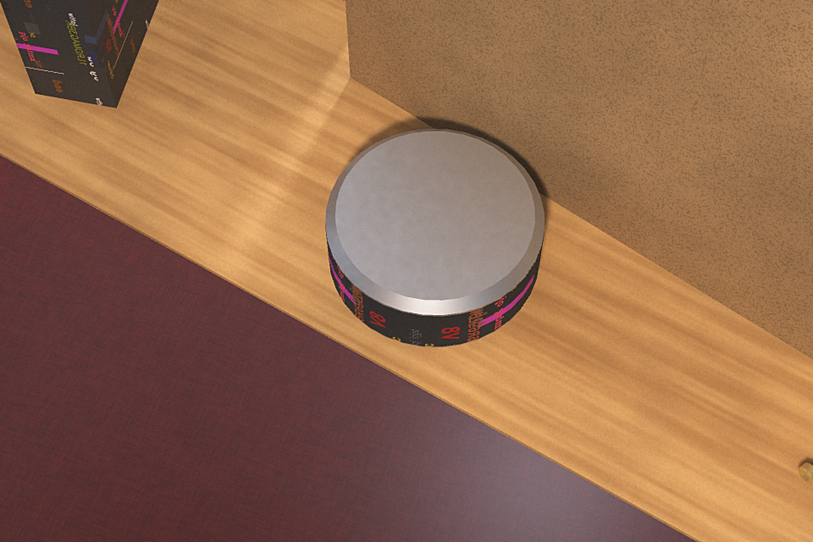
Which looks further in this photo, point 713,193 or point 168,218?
point 168,218

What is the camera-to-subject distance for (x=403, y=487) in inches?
59.60

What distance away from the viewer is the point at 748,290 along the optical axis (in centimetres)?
54.7

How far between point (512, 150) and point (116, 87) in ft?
0.567

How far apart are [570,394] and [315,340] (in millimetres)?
1069

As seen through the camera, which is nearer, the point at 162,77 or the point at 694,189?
the point at 694,189

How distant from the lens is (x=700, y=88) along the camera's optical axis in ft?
1.564

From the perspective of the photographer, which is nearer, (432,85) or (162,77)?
(432,85)

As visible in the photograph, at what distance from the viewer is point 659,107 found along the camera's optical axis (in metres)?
0.499

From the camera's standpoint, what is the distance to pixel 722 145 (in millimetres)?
491

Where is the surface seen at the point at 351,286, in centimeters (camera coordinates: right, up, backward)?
(-2.1, -0.6, -54.0)

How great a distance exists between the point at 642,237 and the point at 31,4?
0.260 metres

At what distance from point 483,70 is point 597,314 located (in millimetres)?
106

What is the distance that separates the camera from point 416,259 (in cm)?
53.7

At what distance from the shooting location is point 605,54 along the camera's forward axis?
49.6 cm

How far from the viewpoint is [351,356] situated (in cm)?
159.1

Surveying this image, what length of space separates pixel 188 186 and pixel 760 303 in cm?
23.7

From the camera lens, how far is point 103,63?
1.931 ft

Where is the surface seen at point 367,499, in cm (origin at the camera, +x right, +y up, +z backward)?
(-4.1, -24.2, -150.7)

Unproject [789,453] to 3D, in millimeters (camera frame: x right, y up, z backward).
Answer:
(144, -69, -534)

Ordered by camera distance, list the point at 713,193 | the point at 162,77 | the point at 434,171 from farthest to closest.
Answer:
the point at 162,77
the point at 434,171
the point at 713,193

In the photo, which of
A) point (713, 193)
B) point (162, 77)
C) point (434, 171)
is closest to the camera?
point (713, 193)

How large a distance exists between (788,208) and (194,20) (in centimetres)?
28.6
